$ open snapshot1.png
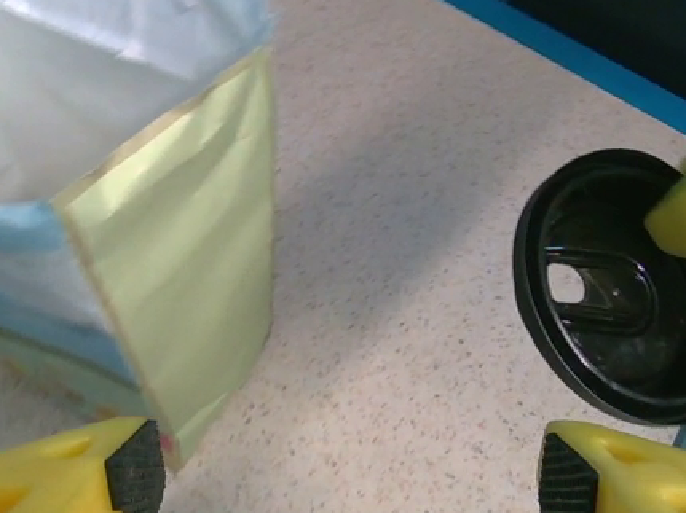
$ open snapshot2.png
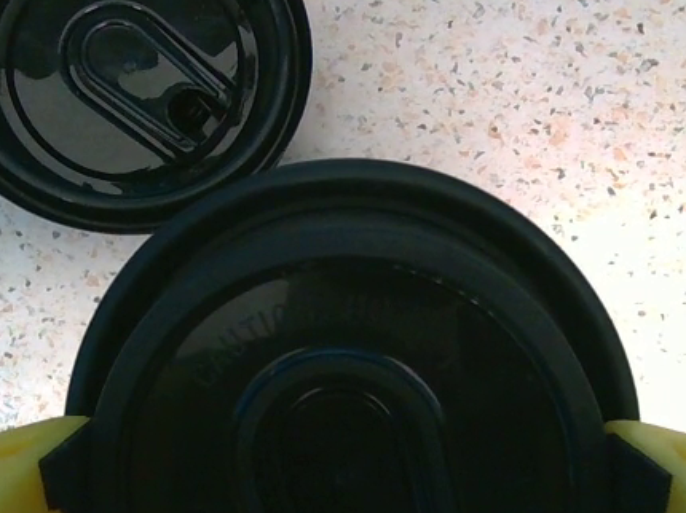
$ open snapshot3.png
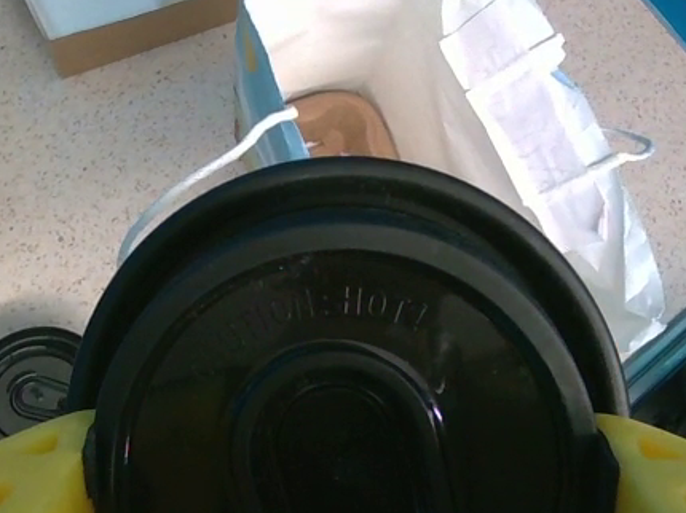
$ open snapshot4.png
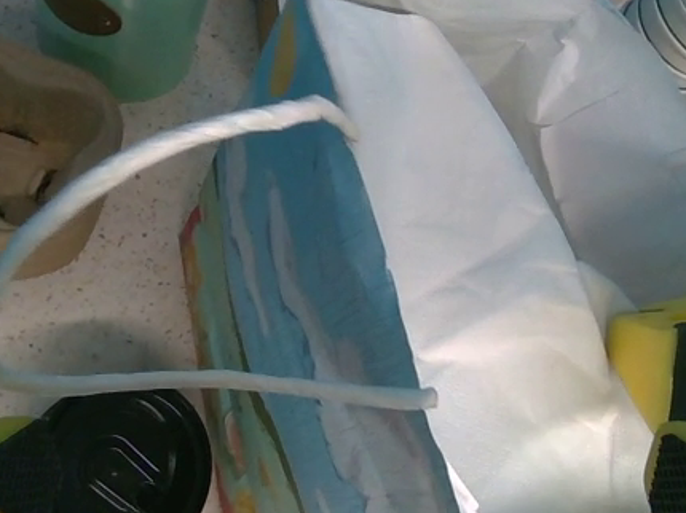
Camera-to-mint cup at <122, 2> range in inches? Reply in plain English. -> Roughly 12.7 inches from the viewpoint.
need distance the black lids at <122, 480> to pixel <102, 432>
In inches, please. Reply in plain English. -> That's roughly 1.0 inches.
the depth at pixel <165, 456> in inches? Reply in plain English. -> It's 13.0 inches away.
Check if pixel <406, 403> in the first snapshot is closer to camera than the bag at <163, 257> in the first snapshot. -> No.
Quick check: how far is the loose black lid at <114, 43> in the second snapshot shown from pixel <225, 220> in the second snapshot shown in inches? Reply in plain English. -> Approximately 3.7 inches.
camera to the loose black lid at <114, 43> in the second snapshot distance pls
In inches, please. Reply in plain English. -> It's about 6.2 inches away.
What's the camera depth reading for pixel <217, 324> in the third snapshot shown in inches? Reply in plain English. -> Maybe 3.3 inches.
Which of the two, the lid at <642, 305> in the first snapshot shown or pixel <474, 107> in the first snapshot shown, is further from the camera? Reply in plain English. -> Pixel <474, 107> in the first snapshot shown is further.
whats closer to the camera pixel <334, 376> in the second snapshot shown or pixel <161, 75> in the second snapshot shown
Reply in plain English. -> Pixel <334, 376> in the second snapshot shown is nearer the lens.
